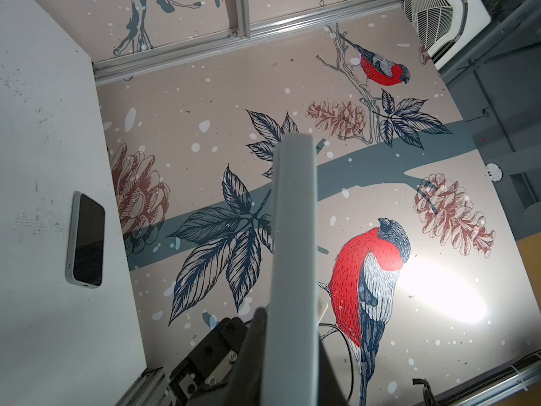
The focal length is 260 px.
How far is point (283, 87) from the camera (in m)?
0.749
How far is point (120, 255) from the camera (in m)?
0.555
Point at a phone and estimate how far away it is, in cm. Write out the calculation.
Position in the image: (88, 212)
Endpoints: (83, 286), (88, 197)
Span in pixels = √((88 − 83)² + (286 − 197)²) = 89 px
True span ≈ 15.0 cm
Distance = focal length × true span ÷ span in pixels = 260 × 15.0 ÷ 89 = 43.8 cm
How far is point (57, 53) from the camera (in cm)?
53.0
